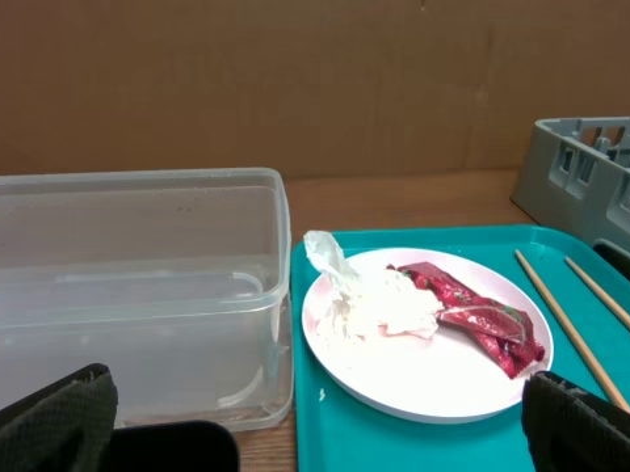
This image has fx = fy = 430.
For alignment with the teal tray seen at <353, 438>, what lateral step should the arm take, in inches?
right by 0.8
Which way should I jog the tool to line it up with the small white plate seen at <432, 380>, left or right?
right
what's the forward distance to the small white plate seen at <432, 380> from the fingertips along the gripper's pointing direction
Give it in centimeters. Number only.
15.1
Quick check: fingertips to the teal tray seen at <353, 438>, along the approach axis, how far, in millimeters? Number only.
110
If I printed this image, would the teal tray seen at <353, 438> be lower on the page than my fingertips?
yes
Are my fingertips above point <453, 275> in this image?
no
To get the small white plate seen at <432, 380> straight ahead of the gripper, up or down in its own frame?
down
